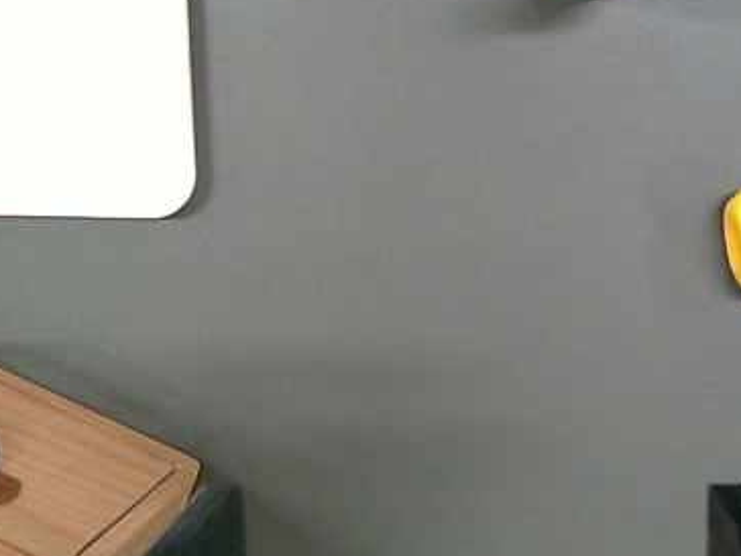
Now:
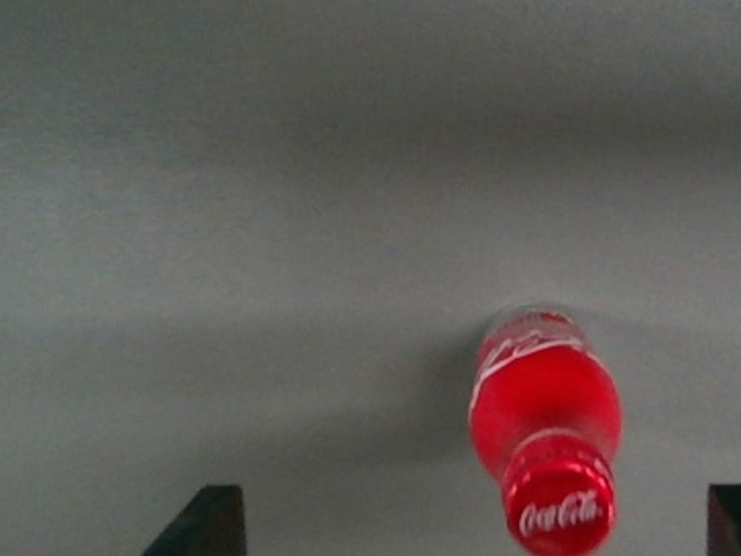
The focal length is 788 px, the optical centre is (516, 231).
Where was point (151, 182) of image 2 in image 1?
out of view
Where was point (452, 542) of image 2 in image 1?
[532, 84]
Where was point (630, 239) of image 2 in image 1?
out of view
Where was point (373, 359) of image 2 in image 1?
out of view
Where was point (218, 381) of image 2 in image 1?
out of view
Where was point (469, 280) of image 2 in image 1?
out of view
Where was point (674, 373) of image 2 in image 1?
out of view
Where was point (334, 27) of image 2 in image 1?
out of view
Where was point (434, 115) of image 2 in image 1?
out of view
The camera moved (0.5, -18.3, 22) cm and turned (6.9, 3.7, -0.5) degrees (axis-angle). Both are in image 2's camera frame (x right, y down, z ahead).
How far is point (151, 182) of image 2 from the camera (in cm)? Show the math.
In image 1: out of view, so can't triangulate
Estimated depth ≈ 35.4 cm
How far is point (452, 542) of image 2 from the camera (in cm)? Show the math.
In image 1: (532, 84)
Lens distortion: small
Without the rotation = (532, 84) rotated by (-6.9, -3.7, 0.5) degrees = (482, 180)
Parallax in y = 180 − 542 = -362 px
Pixels from centre = 180 − 231 = -51 px
Depth = (focal length × move down − pixels from centre × move ahead) / parallax = (788 × (-18.3) − (-51) × 22) / (-362) = (-14420.4 − (-1122)) / (-362) = -13298.4 / (-362) = 36.7 cm
